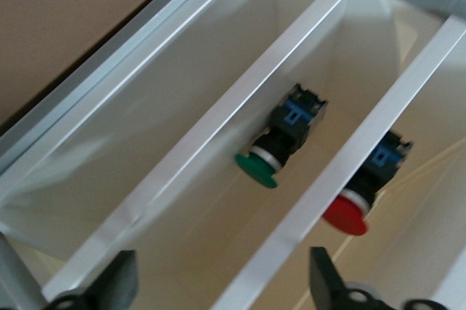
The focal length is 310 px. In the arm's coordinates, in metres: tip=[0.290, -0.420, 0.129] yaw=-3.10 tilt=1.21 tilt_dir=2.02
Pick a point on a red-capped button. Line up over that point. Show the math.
Red-capped button: pixel (343, 214)
Spot straight below the gripper: (97, 130)
Error right in the image ~ 0.081 m
Error up in the image ~ -0.056 m
Image right, in the arm's axes = (cos(yaw), sin(yaw)) = (cos(-3.10), sin(-3.10)) = (-0.999, -0.042)
Image up, in the arm's axes = (-sin(yaw), cos(yaw)) = (0.042, -0.999)
Move = error right * image right + error up * image up = 0.081 * (-0.999, -0.042) + (-0.056) * (0.042, -0.999) = (-0.083, 0.053) m
New position = tip + move = (0.290, -0.420) + (-0.083, 0.053) = (0.207, -0.367) m
Distance to move = sqrt((-0.083)**2 + 0.053**2) = 0.098 m
Lined up already (within 0.02 m)? 0.098 >= 0.02, so no
